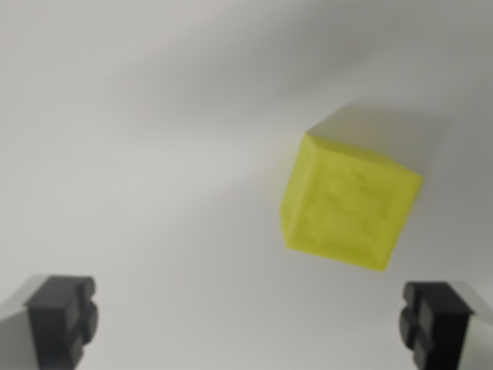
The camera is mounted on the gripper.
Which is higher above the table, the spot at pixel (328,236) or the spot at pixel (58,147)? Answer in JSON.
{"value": "spot at pixel (328,236)"}
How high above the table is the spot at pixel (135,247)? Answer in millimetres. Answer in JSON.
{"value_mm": 0}
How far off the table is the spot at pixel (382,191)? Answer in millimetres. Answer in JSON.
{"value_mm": 52}
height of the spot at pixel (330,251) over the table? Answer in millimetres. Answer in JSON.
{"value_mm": 54}
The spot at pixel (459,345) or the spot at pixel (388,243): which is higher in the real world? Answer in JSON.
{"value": "spot at pixel (459,345)"}
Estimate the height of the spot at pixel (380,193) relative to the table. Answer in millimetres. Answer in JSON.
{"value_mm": 52}
